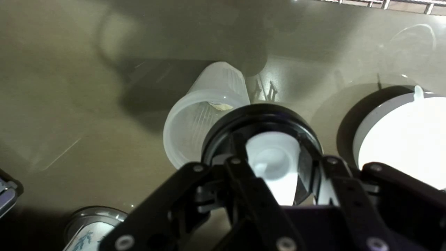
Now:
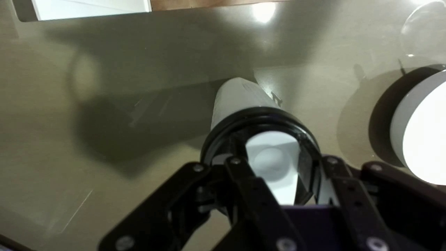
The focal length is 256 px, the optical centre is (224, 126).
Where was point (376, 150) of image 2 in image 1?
[340, 153]
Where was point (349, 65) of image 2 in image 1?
[331, 70]
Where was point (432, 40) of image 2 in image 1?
[412, 62]
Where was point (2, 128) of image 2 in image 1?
[1, 64]
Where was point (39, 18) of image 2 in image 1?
out of view
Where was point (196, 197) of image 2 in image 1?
on the gripper
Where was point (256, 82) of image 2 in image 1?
[243, 68]
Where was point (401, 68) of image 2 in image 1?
[378, 83]
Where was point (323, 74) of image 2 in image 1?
[306, 74]
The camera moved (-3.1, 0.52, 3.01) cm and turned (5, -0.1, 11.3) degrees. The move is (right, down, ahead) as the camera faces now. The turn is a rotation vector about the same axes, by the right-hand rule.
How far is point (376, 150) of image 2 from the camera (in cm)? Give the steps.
Match in image 1: (340, 153)
Lens distortion: small
Corrected for the turn = (340, 153) rotated by (-5, 0.1, -11.3) degrees = (347, 152)
Disparity in x = 347 - 376 = -29 px
Pixels from centre = 347 - 224 = 123 px
Depth = (focal length * move right - pixels from centre * move ahead) / disparity = (256 * (-3.1) - 123 * 3.01) / (-29) = (-793.6 - 370.23) / (-29) = -1163.83 / (-29) = 40.1 cm
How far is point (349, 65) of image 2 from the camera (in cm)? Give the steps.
Match in image 1: (331, 70)
Lens distortion: small
Corrected for the turn = (331, 70) rotated by (-5, 0.1, -11.3) degrees = (319, 73)
Disparity in x = 319 - 349 = -30 px
Pixels from centre = 319 - 224 = 95 px
Depth = (focal length * move right - pixels from centre * move ahead) / disparity = (256 * (-3.1) - 95 * 3.01) / (-30) = (-793.6 - 285.95) / (-30) = -1079.55 / (-30) = 36.0 cm
